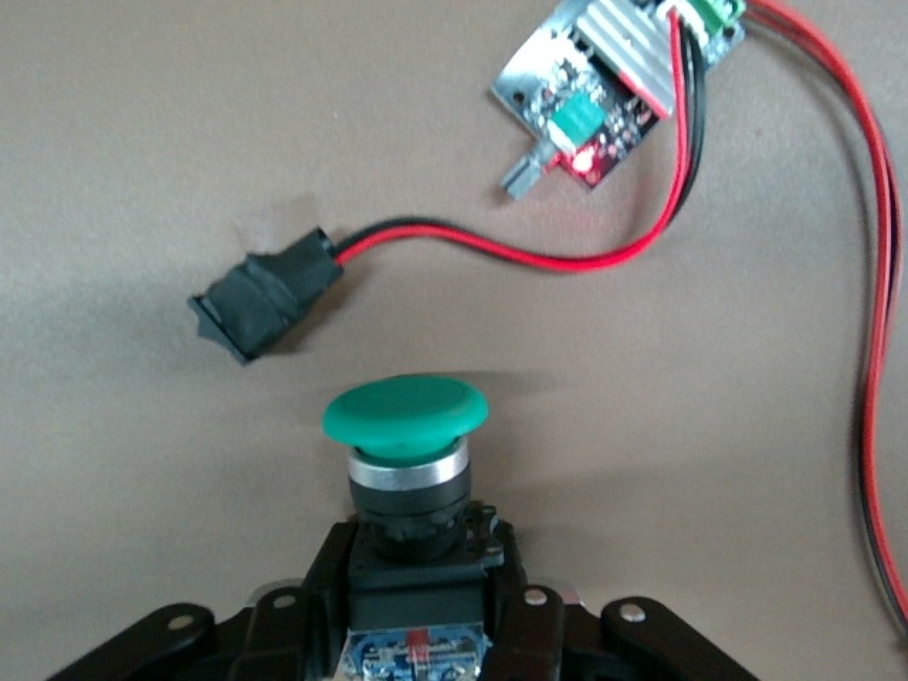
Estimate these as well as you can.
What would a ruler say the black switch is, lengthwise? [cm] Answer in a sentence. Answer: Taking its longest dimension, the black switch measures about 3.8 cm.
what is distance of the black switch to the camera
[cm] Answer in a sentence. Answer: In camera coordinates, the black switch has a depth of 13.4 cm.
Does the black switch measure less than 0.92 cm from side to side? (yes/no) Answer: No
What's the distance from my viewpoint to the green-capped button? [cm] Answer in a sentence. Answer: Seen from the camera, the green-capped button lies at a depth of 12.2 cm.
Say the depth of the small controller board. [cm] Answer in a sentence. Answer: The z-distance from the camera to the small controller board is 12.5 cm.
